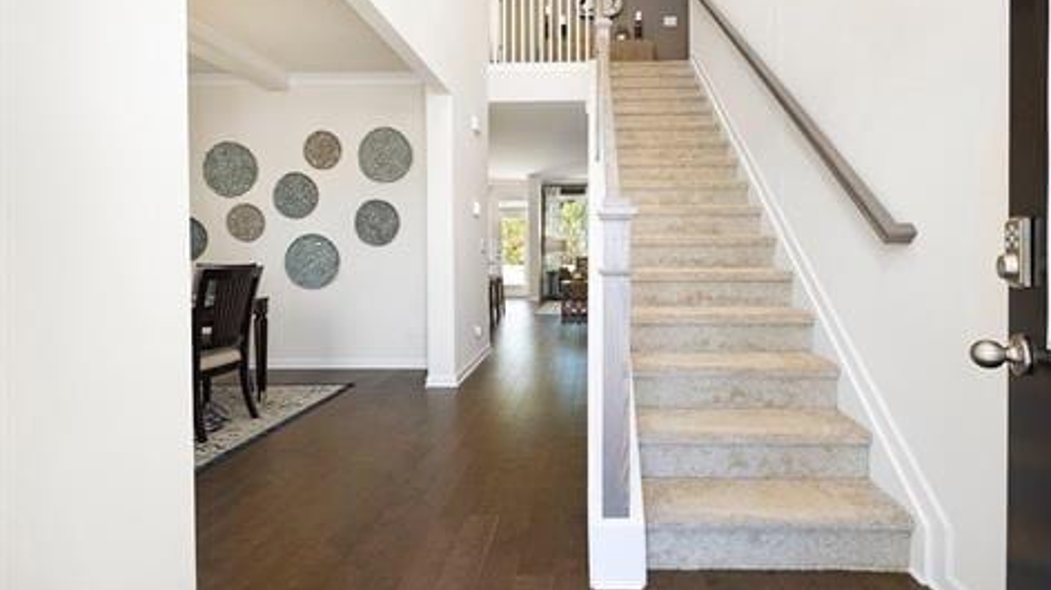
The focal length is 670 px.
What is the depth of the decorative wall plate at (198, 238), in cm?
576.2
